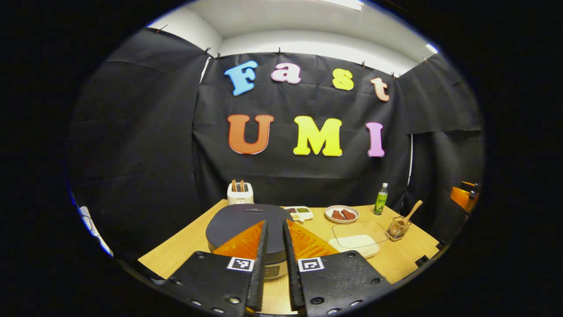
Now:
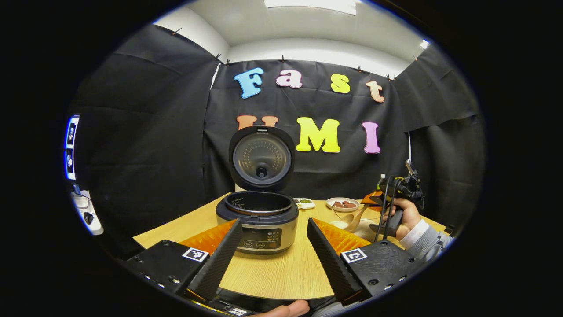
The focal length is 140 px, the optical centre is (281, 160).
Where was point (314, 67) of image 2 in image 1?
[314, 61]
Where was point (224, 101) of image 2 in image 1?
[214, 99]
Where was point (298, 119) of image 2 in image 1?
[296, 119]
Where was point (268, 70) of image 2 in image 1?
[263, 64]
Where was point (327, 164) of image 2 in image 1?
[328, 169]
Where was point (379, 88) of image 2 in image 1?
[384, 86]
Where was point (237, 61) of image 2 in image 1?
[228, 54]
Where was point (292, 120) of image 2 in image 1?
[289, 120]
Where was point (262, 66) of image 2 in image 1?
[256, 59]
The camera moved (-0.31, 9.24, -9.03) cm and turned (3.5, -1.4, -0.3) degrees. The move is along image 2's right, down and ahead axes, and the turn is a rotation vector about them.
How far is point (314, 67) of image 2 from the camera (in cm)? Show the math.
Match in image 1: (314, 61)
Lens distortion: too large to triangulate
Estimated depth ≈ 99.0 cm
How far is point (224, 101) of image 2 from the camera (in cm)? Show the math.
Match in image 1: (214, 99)
Lens distortion: too large to triangulate
Estimated depth ≈ 100.5 cm
